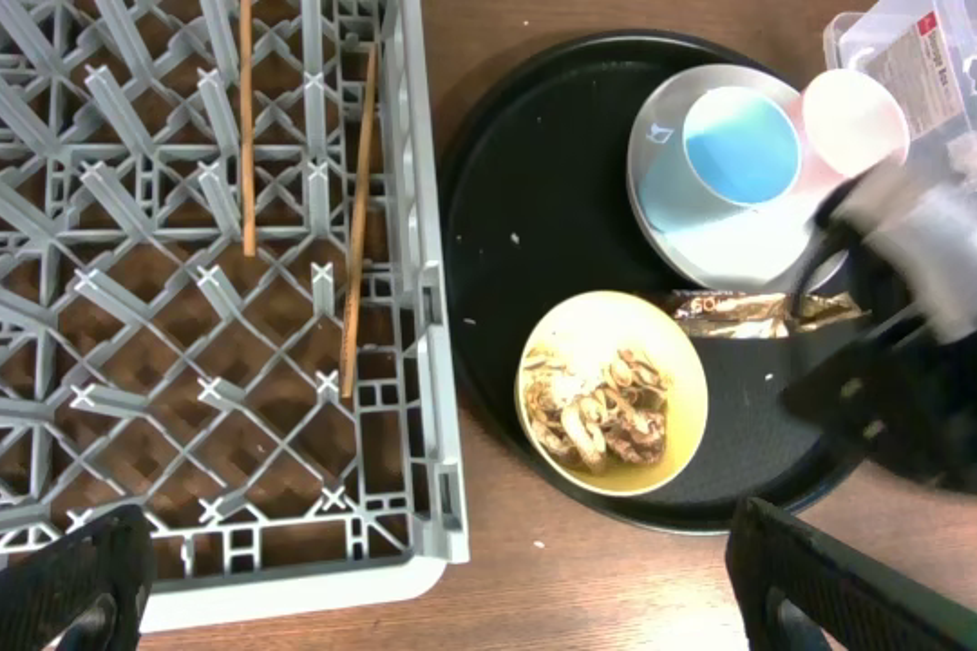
<question>gripper pushed 8 inches where it points... still short of the pale plate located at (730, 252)?</question>
<answer>yes</answer>
<question>In the left-right direction, how far is the blue cup from the fingers (inches)? Answer in a sentence.</question>
<answer>Laterally, the blue cup lies away from the gripper tips by 7.3 inches to the right.</answer>
<question>Question for the scene: gripper goes 20 inches ahead in its facing direction — is the blue cup still beyond it?</question>
<answer>no</answer>
<question>Whether the pale plate is to the gripper's right.</question>
<answer>yes</answer>
